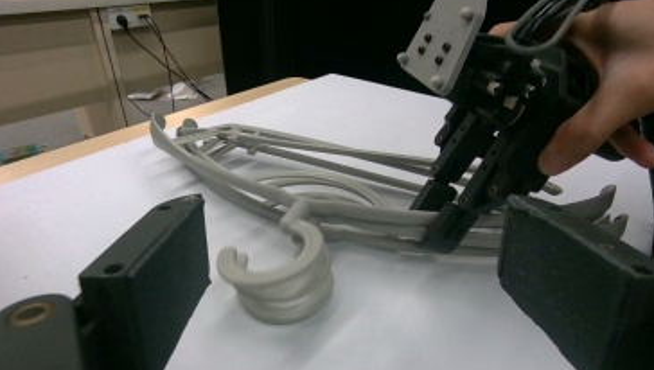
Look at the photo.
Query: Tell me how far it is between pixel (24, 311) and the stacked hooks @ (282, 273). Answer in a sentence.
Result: In the real scene, pixel (24, 311) and the stacked hooks @ (282, 273) are separated by 17.3 centimeters, point to point.
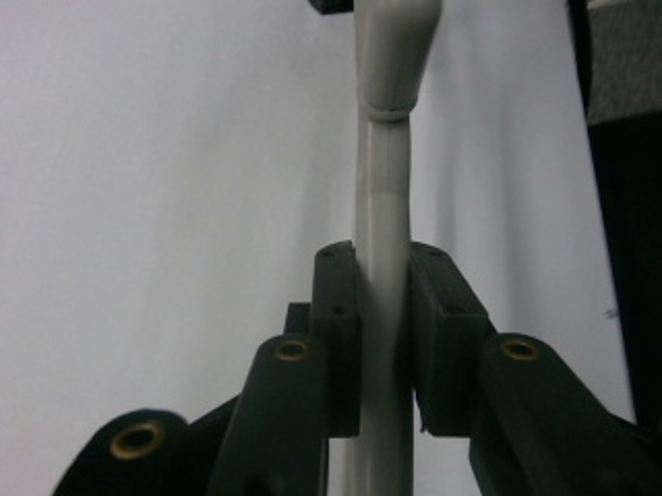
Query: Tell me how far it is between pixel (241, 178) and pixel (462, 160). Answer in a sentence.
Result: In the real scene, pixel (241, 178) and pixel (462, 160) are separated by 11.8 centimeters, point to point.
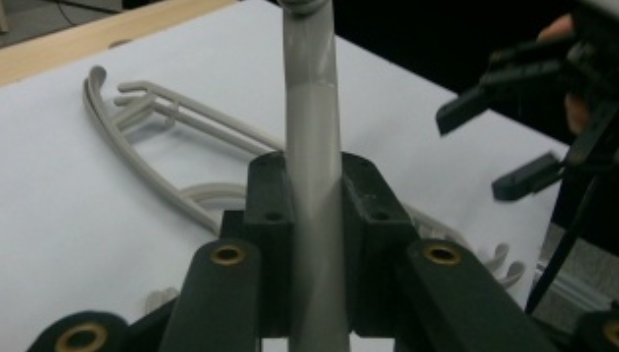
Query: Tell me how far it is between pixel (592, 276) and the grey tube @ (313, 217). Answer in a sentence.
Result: In the real scene, pixel (592, 276) and the grey tube @ (313, 217) are separated by 134.8 centimeters, point to point.
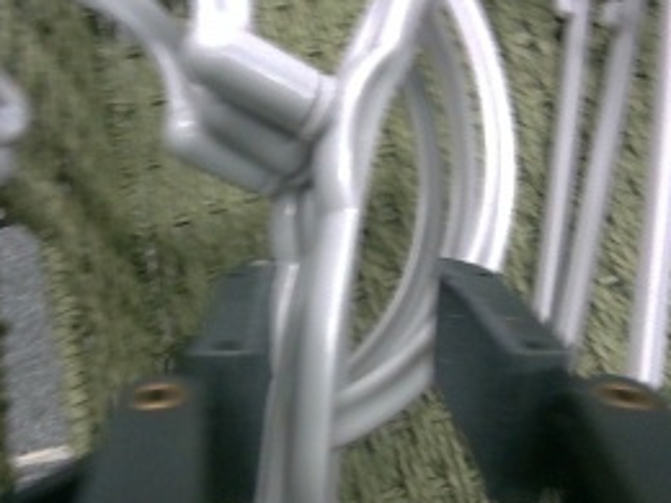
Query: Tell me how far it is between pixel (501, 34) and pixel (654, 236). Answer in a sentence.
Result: In the real scene, pixel (501, 34) and pixel (654, 236) are separated by 9.5 centimeters, point to point.
